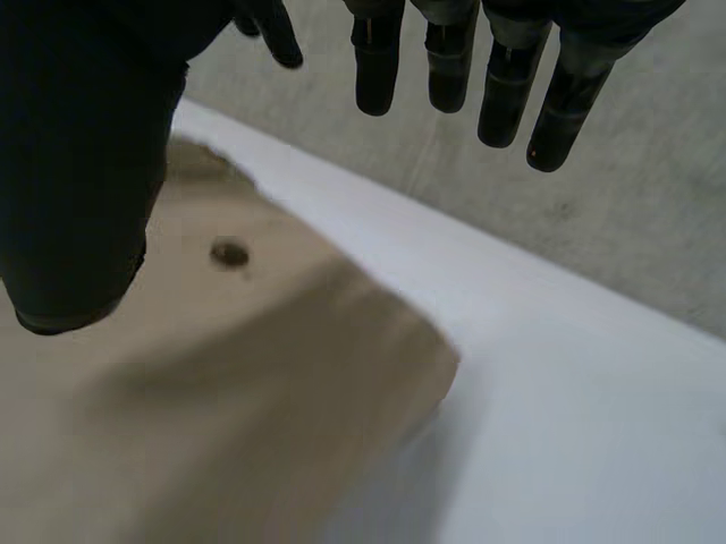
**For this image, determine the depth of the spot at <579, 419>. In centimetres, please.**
32.3 centimetres

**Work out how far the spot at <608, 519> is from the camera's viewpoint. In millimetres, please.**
246 millimetres

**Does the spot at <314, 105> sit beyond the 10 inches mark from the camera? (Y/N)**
Y

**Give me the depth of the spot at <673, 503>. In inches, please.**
10.7 inches

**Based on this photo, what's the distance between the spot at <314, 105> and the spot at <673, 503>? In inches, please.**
25.5 inches

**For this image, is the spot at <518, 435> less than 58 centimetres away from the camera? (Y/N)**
Y

